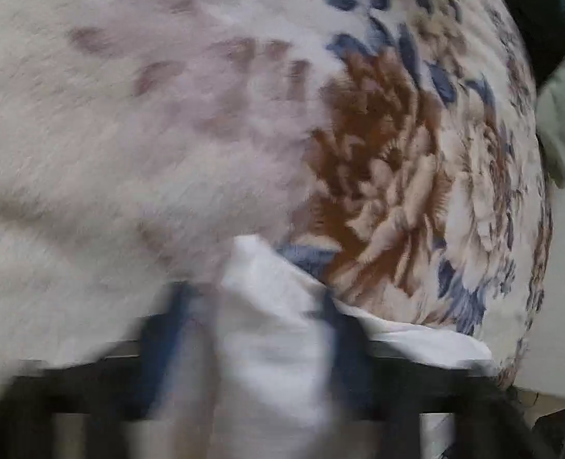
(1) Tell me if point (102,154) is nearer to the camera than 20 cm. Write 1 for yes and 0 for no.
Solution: 1
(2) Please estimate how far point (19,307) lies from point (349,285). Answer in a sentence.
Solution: That's roughly 13.1 cm.
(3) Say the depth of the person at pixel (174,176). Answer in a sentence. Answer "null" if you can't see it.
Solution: null
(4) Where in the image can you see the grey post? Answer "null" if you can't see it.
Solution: null
